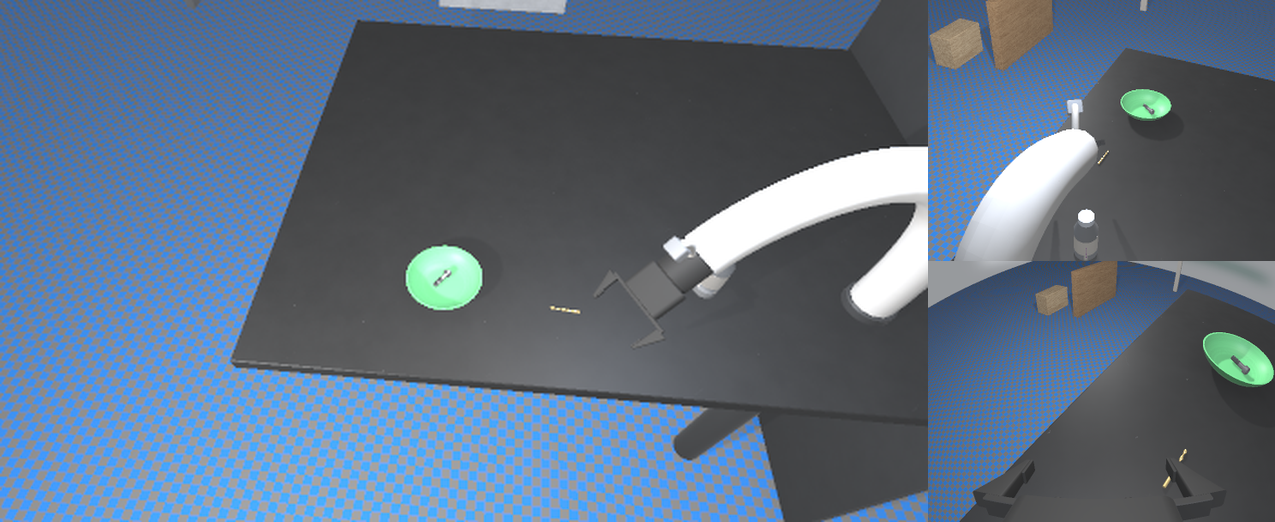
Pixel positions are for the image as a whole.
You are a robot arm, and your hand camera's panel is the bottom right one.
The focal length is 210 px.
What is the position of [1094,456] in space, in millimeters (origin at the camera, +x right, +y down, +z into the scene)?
(-8, 73, 234)

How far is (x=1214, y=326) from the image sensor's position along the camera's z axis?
441 millimetres

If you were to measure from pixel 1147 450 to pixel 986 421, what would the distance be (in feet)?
4.685

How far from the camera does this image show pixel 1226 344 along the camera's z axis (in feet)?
1.200

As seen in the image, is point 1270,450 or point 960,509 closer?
point 1270,450

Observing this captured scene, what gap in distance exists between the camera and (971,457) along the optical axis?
1173mm

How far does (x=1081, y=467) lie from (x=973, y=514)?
0.135 metres

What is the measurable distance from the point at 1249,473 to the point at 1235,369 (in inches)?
7.77

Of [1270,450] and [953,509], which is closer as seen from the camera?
[1270,450]

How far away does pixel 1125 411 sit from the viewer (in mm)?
277

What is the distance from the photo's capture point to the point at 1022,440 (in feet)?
4.207

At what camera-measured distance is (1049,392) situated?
156.1cm

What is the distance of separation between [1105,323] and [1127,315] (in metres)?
0.323

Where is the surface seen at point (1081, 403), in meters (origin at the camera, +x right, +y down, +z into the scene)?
(-0.026, 0.017, 0.285)

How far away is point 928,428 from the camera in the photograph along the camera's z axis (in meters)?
1.280

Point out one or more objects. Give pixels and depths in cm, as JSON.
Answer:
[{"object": "bowl", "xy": [1244, 353], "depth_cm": 35.3}]

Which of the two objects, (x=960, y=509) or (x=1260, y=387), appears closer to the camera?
(x=1260, y=387)

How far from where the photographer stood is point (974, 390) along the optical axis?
61.55 inches
